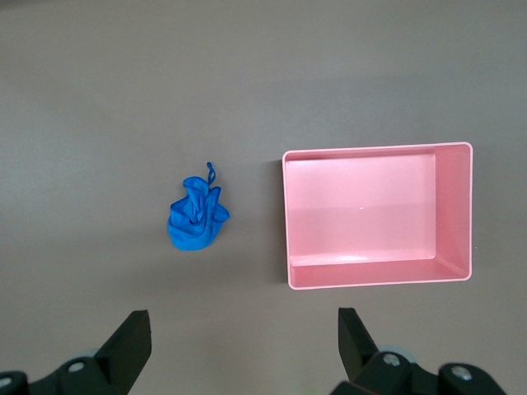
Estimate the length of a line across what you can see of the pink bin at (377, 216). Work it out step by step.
Actual size ≈ 33.1 cm
Edges: (286, 220), (471, 211)
Size in the image = sqrt((471 - 286)^2 + (220 - 211)^2) = 185 px
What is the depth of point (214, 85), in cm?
61.5
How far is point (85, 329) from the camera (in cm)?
66.6
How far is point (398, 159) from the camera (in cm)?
62.7
